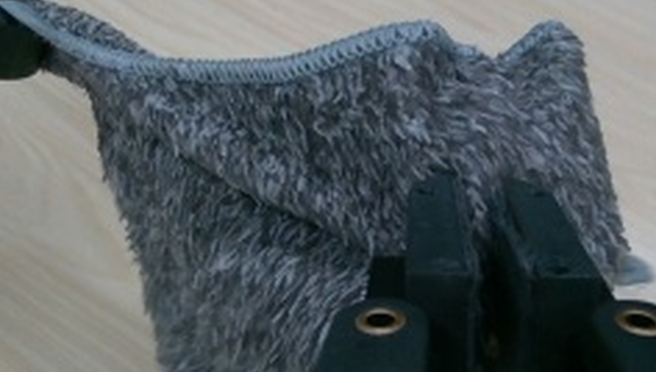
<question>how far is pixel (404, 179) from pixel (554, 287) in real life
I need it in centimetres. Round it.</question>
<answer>~5 cm</answer>
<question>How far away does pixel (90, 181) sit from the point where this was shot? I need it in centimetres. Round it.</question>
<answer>~33 cm</answer>
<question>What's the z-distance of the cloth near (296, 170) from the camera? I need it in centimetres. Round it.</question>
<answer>~13 cm</answer>
